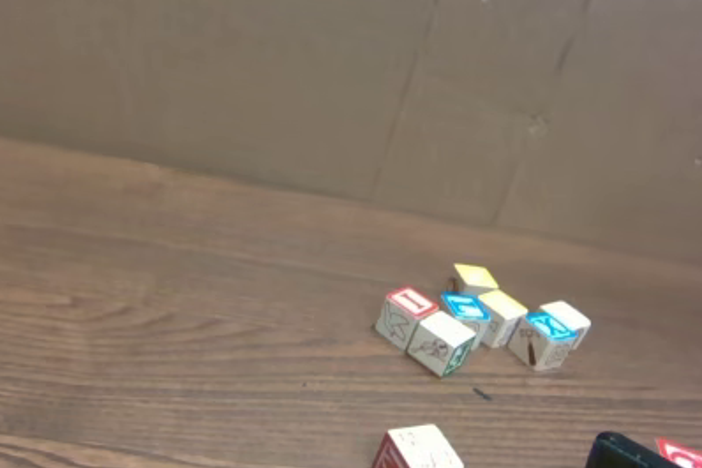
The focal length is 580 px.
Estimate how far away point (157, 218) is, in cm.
50.2
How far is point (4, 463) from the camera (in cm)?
26.6
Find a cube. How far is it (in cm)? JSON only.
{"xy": [410, 306], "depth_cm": 40.4}
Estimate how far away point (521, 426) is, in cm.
36.3
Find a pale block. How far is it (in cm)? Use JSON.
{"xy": [540, 345], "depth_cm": 41.7}
